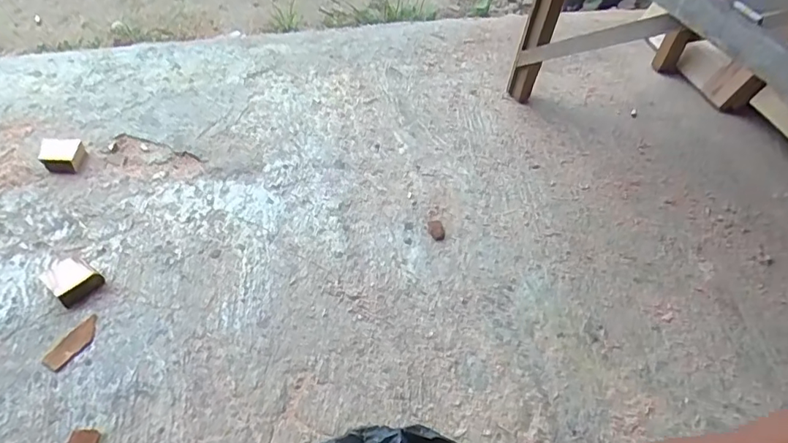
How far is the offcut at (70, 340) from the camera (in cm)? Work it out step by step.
Opposite edges: (42, 364), (97, 316)
Actual size ≈ 9.7 cm
Size in the image = √((97 − 42)² + (364 − 316)²) = 73 px
Focal length ≈ 530 px
Depth = focal length × actual size ÷ size in the image = 530 × 9.7 ÷ 73 = 70.4 cm
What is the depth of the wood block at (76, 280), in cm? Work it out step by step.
Opposite edges: (56, 261), (88, 295)
Actual size ≈ 6.7 cm
Size in the image = √((88 − 56)² + (295 − 261)²) = 47 px
Depth = focal length × actual size ÷ size in the image = 530 × 6.7 ÷ 47 = 75.6 cm
